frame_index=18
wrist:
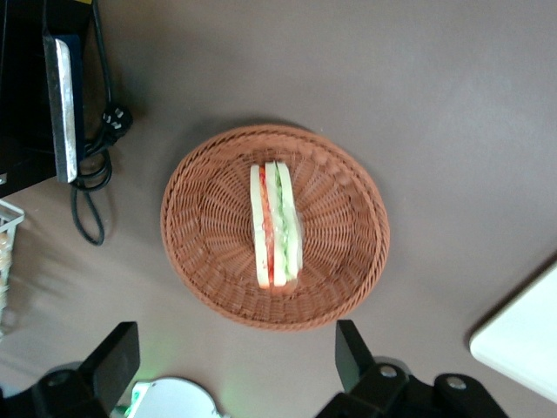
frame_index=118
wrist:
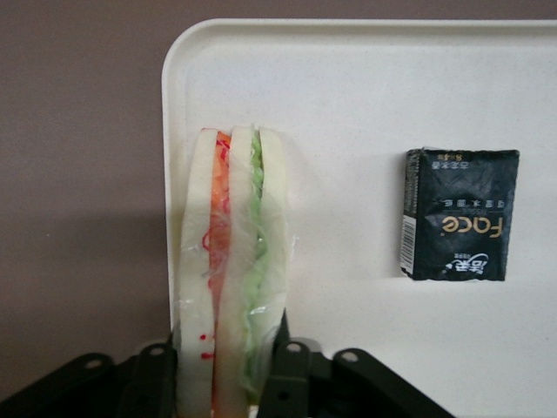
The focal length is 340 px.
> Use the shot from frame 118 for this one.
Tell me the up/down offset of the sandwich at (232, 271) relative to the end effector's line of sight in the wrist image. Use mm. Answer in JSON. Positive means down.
{"down_mm": -33}
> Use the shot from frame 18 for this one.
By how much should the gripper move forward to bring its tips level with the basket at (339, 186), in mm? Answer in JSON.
{"value_mm": 278}
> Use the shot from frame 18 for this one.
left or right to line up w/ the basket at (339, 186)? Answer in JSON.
{"value": "right"}
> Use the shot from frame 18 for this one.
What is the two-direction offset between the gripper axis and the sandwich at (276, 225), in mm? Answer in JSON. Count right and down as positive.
{"right_mm": 8, "down_mm": -3}
